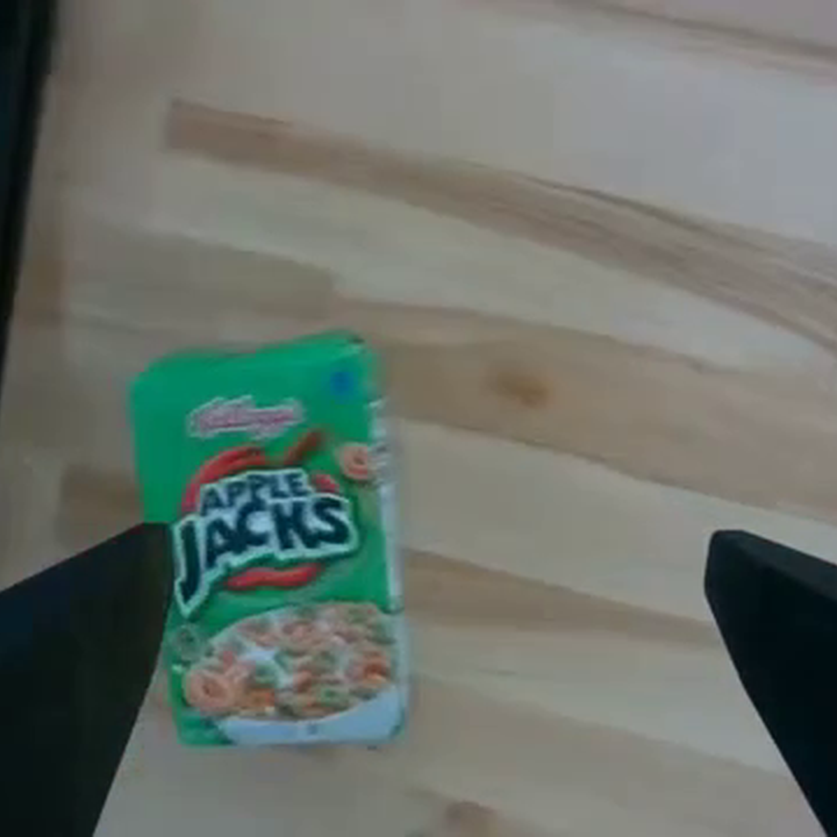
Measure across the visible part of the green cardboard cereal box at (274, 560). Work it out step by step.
Physical span ≈ 12.3 cm
Opposite edges: (250, 354), (295, 742)
Apparent span = √((295 - 250)² + (742 - 354)²) = 391 px
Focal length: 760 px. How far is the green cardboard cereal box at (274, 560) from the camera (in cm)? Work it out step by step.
Distance = focal length · physical span / apparent span = 760 · 12.3 / 391 = 23.9 cm
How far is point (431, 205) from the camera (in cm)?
25.0
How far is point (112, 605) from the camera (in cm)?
8.8
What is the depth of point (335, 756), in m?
0.286
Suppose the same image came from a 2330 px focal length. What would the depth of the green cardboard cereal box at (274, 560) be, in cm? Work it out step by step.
Distance = focal length · physical span / apparent span = 2330 · 12.3 / 391 = 73.3 cm
